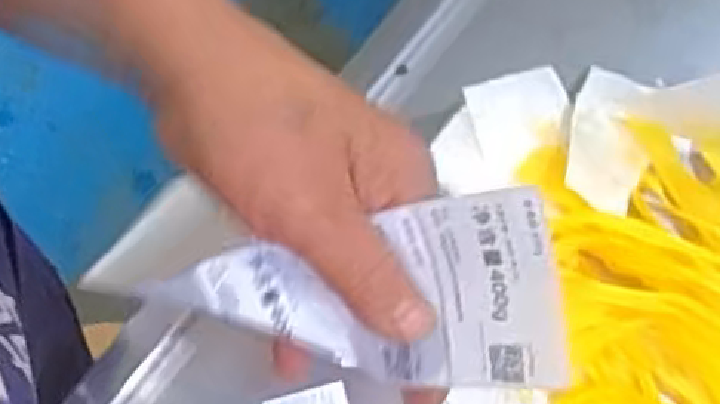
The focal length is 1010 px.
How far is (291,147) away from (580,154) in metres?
0.21

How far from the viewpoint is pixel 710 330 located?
469mm

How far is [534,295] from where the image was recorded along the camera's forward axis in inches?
12.10

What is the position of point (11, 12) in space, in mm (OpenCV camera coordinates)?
(-119, -65, 338)

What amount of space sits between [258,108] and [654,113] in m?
0.25

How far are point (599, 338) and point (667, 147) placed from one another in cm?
10.1

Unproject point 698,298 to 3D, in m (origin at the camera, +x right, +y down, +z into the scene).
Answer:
(0.152, 0.044, 0.473)

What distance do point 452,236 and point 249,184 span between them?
0.214ft

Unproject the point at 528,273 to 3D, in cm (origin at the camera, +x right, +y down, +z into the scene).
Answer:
(5.0, 2.1, 30.7)

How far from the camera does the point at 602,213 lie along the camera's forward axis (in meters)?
0.48

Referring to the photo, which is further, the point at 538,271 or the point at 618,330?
the point at 618,330

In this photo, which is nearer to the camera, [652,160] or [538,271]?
[538,271]

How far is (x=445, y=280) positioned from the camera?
1.067 ft

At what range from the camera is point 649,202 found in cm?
50.4

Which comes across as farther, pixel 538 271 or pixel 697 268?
pixel 697 268

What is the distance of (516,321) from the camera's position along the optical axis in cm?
31.2

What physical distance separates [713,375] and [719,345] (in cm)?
1.4

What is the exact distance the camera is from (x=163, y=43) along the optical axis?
1.025ft

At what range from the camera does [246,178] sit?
0.32 metres

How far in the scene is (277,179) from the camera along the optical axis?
1.026ft

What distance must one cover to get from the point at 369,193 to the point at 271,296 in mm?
60
